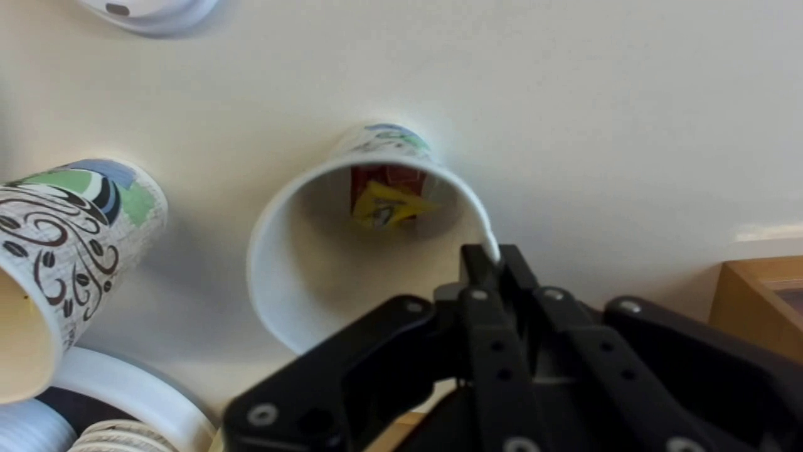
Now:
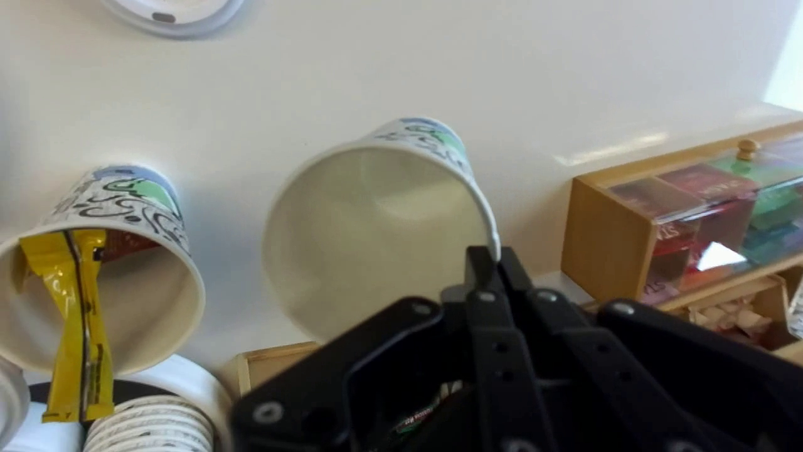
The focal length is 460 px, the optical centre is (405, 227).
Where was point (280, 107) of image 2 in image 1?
[269, 121]
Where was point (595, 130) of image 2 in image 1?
[774, 189]
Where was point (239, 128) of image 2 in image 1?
[223, 143]
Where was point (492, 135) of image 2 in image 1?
[575, 182]
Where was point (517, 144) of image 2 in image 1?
[620, 198]
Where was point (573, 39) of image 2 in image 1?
[732, 40]
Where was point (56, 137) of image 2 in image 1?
[44, 138]
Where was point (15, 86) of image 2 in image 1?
[5, 84]
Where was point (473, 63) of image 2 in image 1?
[544, 75]
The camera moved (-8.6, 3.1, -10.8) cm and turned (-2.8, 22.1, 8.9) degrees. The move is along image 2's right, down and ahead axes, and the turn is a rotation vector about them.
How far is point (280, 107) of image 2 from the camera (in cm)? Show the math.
In image 1: (269, 121)
Lens distortion: small
Without the rotation = (269, 121) rotated by (2.8, -22.1, -8.9) degrees = (12, 113)
Disparity in x = 12 - 280 = -268 px
Pixels from centre = 12 - 405 = -393 px
Depth = (focal length * move right - pixels from centre * move ahead) / disparity = (460 * (-8.6) - (-393) * (-10.8)) / (-268) = (-3956 - 4244.4) / (-268) = -8200.4 / (-268) = 30.6 cm
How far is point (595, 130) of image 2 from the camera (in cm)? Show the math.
In image 1: (774, 189)
Lens distortion: small
Without the rotation = (774, 189) rotated by (2.8, -22.1, -8.9) degrees = (535, 141)
Disparity in x = 535 - 595 = -60 px
Pixels from centre = 535 - 405 = 130 px
Depth = (focal length * move right - pixels from centre * move ahead) / disparity = (460 * (-8.6) - 130 * (-10.8)) / (-60) = (-3956 - (-1404)) / (-60) = -2552 / (-60) = 42.5 cm
